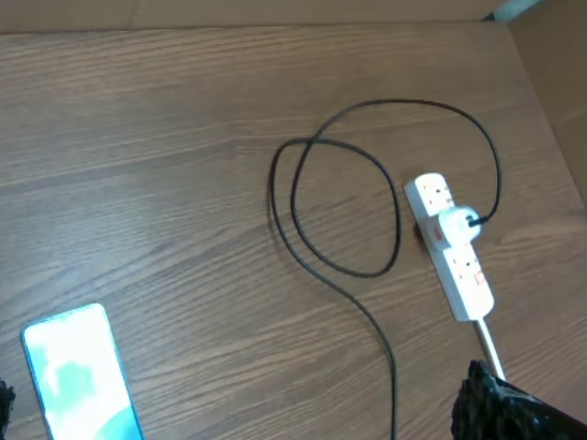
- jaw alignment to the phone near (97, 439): left by 13cm and down by 29cm
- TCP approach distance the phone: 23cm
